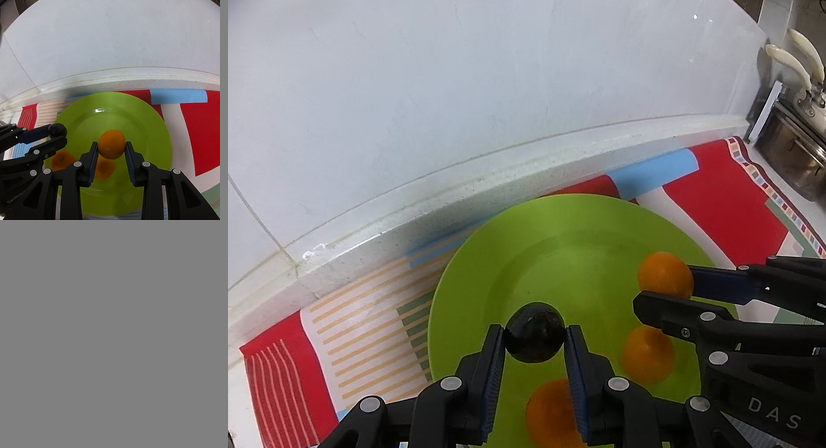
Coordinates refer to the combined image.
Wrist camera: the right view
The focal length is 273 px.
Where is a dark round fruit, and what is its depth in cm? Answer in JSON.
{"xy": [535, 333], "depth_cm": 10.7}
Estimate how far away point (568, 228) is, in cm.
20.7
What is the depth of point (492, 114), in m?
0.16
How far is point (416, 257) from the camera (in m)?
0.18
